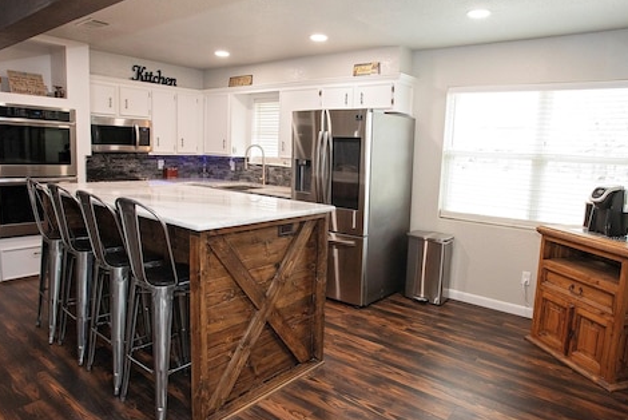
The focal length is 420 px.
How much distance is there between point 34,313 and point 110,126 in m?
2.37

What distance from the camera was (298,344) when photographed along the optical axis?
2748mm

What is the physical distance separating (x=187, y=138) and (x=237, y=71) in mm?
1154

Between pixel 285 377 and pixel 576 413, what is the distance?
1.72 m

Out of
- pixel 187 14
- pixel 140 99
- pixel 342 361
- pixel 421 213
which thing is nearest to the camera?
pixel 342 361

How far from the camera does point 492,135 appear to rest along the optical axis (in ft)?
12.5

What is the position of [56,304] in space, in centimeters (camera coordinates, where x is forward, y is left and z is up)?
(312, 181, -67)

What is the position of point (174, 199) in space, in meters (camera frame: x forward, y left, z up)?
(2.84, 0.91, 0.07)

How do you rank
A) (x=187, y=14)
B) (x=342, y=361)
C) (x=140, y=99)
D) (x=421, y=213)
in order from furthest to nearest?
(x=140, y=99) > (x=421, y=213) > (x=187, y=14) > (x=342, y=361)

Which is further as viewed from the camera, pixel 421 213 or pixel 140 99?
pixel 140 99

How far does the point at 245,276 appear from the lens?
232 centimetres

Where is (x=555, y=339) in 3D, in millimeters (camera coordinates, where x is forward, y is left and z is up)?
(2992, -1814, -968)

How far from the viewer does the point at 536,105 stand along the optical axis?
11.6 ft

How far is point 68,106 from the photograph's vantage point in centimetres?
461

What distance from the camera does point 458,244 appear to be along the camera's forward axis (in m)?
4.04

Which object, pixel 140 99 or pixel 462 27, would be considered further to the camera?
pixel 140 99

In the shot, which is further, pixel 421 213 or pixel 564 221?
pixel 421 213

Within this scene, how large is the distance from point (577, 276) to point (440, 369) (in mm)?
1180

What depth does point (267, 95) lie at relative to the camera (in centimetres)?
563

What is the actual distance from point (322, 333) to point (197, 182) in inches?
133

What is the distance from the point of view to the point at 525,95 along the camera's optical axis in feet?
11.7

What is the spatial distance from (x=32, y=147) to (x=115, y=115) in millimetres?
1033

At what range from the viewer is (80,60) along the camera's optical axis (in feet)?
15.3
